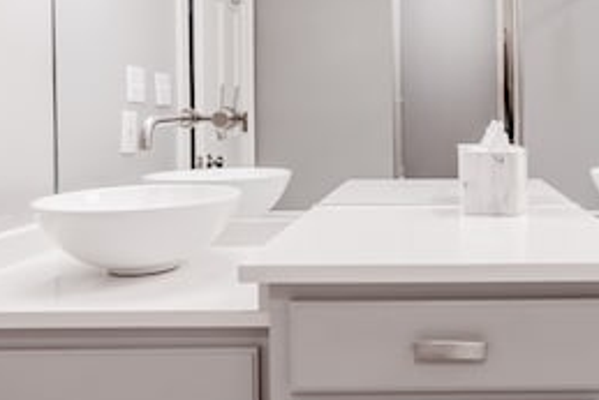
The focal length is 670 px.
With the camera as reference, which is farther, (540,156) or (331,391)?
(540,156)

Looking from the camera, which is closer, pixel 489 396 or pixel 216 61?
pixel 489 396

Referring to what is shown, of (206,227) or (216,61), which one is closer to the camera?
(206,227)

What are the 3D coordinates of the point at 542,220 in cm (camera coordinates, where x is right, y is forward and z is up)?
(49, 129, -4)

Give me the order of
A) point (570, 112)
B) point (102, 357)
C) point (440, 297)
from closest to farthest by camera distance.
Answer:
point (440, 297), point (102, 357), point (570, 112)

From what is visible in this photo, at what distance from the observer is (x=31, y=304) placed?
50.4 inches

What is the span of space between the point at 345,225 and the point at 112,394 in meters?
0.48

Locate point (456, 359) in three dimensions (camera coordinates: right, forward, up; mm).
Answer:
(242, 1017, -237)

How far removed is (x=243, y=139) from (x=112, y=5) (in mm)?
480

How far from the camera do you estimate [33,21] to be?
1649mm

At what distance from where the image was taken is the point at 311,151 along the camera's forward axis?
1710 millimetres

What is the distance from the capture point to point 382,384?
3.44 ft

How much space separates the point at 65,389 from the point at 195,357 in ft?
0.71

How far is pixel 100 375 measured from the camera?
1227 millimetres

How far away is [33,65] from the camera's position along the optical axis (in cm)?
166

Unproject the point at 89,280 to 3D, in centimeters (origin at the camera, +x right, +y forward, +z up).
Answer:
(-39, 143, -14)

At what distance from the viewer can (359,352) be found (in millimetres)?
1048

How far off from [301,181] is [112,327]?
2.12 ft

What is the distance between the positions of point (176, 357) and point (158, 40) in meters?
0.90

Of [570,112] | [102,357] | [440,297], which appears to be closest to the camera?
[440,297]

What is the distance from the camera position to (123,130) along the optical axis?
5.91ft

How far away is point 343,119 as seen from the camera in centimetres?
168

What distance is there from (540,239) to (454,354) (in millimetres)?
266
